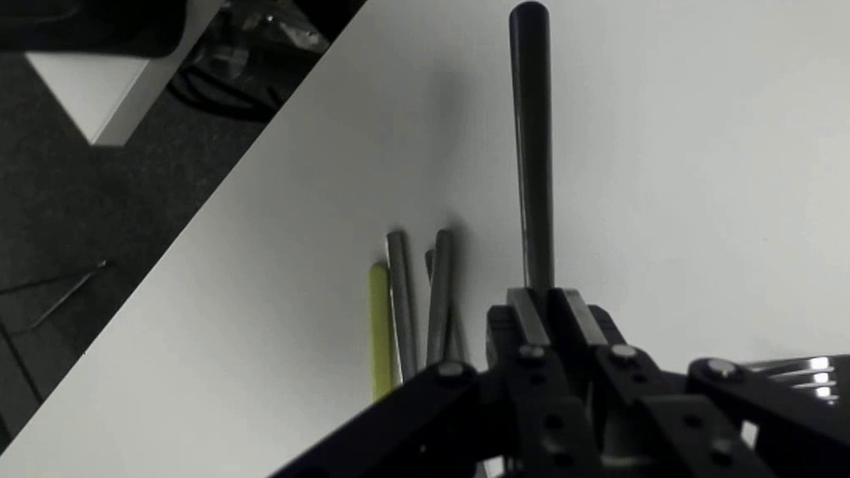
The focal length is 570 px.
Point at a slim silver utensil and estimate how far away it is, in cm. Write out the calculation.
Location: (534, 147)
Edge pixels: (528, 2), (540, 292)
Apparent size = √((540 − 528)² + (292 − 2)²) = 290 px
Real size ≈ 8.7 cm
Distance from the camera = focal length × real size ÷ apparent size = 570 × 8.7 ÷ 290 = 17.1 cm
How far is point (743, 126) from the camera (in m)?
0.251
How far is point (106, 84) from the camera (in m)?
0.384
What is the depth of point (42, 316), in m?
1.544
